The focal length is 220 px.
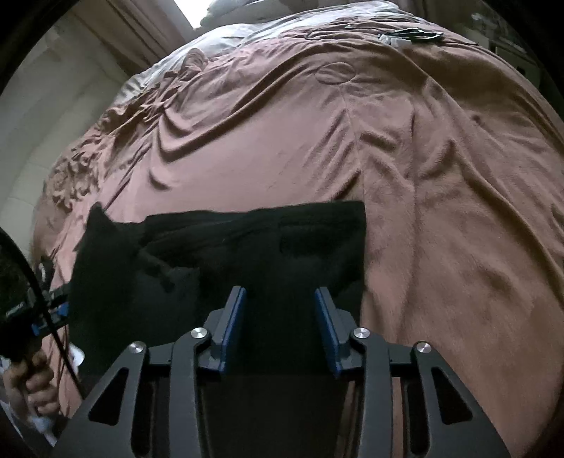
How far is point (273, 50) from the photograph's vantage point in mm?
353

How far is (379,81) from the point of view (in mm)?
219

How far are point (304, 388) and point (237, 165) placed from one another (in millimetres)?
243

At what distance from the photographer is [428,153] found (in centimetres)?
15.7

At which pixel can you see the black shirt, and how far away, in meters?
(246, 253), 0.157 meters

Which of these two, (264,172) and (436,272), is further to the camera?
(264,172)

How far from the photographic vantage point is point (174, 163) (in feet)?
1.097

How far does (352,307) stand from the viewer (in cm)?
12.9

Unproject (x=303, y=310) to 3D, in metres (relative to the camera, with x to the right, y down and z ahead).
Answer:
(0.014, 0.045, 0.132)

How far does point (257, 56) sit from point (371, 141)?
0.380m

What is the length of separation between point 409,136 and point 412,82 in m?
0.107

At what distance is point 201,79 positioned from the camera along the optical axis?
41.8cm

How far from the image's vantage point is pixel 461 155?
0.136 meters

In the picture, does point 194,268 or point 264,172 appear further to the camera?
point 264,172

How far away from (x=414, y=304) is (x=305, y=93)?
29.8 cm

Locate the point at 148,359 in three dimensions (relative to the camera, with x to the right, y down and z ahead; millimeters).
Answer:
(-49, 46, 63)

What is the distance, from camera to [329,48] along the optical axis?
0.898 feet

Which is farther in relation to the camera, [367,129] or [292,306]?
[367,129]
